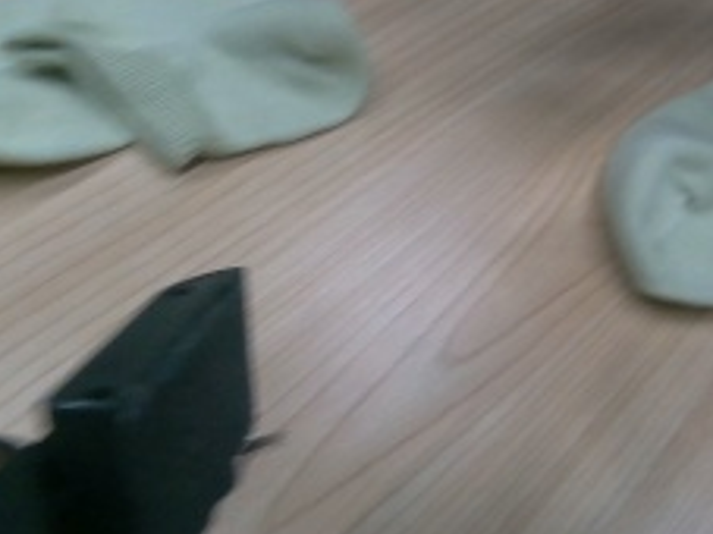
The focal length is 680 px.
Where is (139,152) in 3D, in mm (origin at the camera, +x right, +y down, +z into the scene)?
(-58, -31, 192)

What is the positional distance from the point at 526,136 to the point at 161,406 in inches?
6.07

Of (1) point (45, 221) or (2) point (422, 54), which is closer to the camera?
(1) point (45, 221)

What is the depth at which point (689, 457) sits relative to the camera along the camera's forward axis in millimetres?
133

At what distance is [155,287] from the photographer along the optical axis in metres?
0.162

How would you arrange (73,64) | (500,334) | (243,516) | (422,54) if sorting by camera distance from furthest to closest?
(422,54), (73,64), (500,334), (243,516)

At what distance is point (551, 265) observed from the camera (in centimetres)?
16.6

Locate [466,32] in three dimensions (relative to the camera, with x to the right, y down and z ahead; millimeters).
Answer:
(38, -79, 231)

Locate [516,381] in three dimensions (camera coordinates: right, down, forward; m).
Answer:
(0.035, 0.025, 0.145)

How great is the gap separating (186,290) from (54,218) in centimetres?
10.0

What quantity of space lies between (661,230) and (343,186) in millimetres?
83

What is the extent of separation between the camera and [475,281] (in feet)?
0.535

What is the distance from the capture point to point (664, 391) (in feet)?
0.470

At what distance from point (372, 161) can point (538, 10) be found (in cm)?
10.2

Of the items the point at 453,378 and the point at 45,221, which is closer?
the point at 453,378

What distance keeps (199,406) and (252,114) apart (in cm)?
13.1

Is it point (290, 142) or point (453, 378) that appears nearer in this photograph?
point (453, 378)

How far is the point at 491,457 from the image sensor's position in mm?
135

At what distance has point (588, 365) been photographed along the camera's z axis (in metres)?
0.148

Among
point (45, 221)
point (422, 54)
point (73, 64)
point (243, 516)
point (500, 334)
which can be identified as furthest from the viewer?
point (422, 54)

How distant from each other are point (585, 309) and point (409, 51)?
110 mm

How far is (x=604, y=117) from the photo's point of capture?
0.668 feet

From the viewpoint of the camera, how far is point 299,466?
134mm
